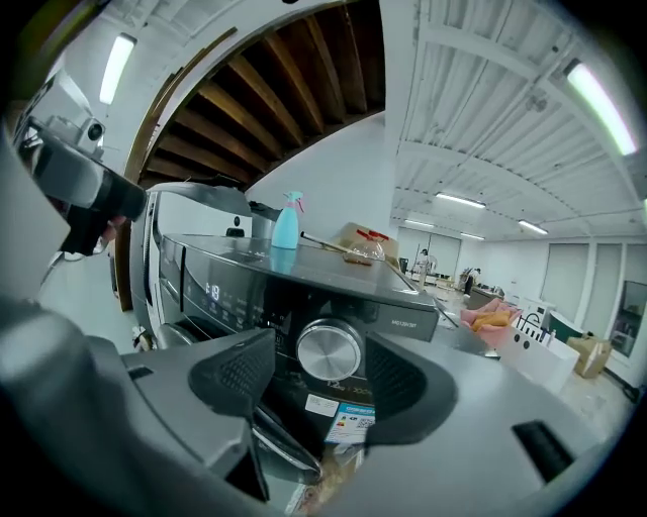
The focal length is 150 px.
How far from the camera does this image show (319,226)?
5.642 feet

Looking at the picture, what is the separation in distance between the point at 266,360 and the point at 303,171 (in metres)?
1.91

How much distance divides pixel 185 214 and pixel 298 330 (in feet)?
2.28

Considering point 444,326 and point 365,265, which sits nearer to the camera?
point 365,265

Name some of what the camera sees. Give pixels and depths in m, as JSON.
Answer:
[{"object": "dial", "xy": [329, 351], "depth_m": 0.130}]

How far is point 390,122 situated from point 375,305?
215.4 centimetres

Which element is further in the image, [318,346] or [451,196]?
[451,196]

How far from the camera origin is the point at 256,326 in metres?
0.16

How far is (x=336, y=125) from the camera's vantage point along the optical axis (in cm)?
143.9

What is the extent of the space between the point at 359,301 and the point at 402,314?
0.04 meters

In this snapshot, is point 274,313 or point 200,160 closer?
point 274,313

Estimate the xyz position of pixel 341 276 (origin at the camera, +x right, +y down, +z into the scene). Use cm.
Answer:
(2.3, 2.5, 19.0)

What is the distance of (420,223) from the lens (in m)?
5.70

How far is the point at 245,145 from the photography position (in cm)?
129.9

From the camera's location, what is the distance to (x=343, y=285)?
0.16 metres

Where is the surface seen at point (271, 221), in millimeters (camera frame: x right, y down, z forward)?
(-443, -300, 1251)

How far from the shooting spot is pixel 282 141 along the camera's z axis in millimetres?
1482

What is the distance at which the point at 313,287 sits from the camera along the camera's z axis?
15.2cm
